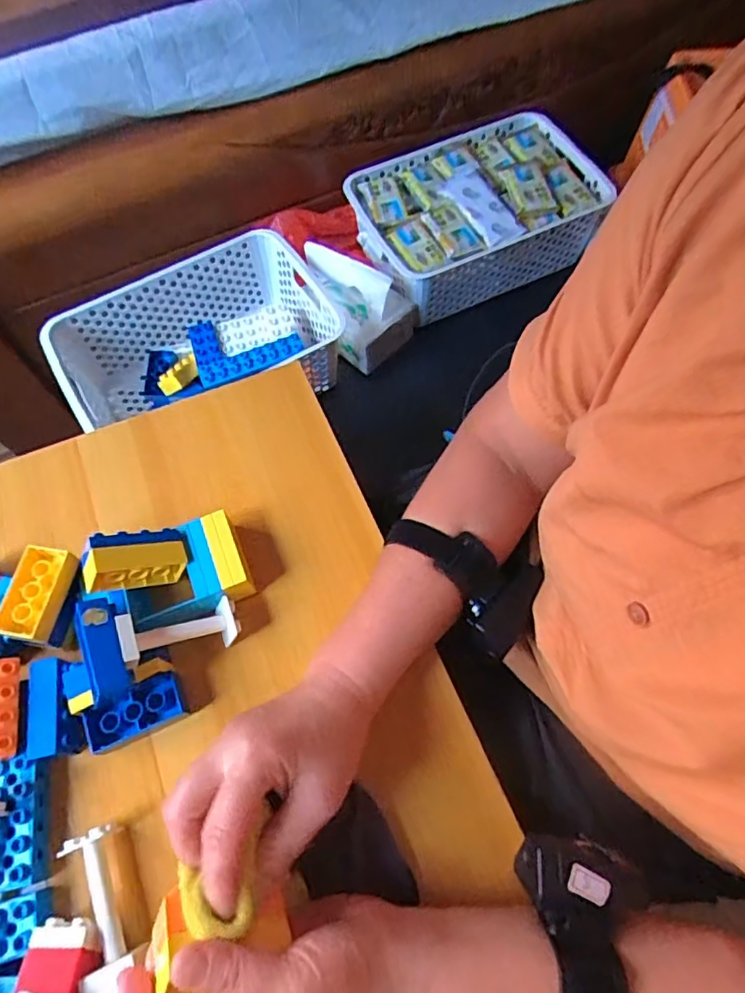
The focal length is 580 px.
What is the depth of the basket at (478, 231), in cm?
78.9
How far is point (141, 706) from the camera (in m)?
0.391
